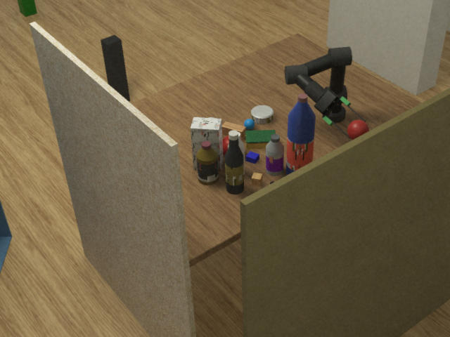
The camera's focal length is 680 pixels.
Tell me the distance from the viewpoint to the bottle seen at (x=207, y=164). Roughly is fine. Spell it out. Two hundred twenty-two centimetres
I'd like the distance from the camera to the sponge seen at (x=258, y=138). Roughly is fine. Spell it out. Two hundred forty-two centimetres
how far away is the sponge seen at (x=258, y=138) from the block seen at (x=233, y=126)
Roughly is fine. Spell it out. Eleven centimetres
